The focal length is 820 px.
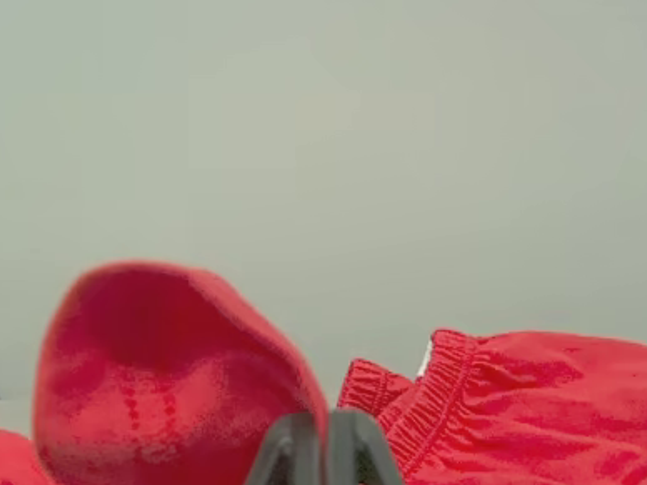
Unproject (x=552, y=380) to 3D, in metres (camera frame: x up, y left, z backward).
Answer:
(-0.058, -0.096, -0.342)

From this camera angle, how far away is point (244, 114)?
71.9 cm

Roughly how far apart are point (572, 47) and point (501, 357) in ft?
1.255

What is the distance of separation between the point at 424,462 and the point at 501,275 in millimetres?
440

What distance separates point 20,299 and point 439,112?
17.76 inches

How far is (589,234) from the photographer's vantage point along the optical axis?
69.8 cm

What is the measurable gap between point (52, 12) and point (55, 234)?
200 mm

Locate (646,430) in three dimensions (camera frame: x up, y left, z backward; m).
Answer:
(-0.069, -0.118, -0.298)

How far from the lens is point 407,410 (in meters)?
0.322

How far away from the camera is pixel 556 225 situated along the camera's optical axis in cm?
70.1

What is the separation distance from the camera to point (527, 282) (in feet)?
2.364

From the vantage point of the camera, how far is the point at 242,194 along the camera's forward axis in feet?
2.439

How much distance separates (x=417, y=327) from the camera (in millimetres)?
754

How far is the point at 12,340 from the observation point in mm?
842

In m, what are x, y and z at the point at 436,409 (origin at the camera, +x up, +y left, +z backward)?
(-0.067, -0.045, -0.323)

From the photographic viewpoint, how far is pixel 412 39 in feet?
2.210
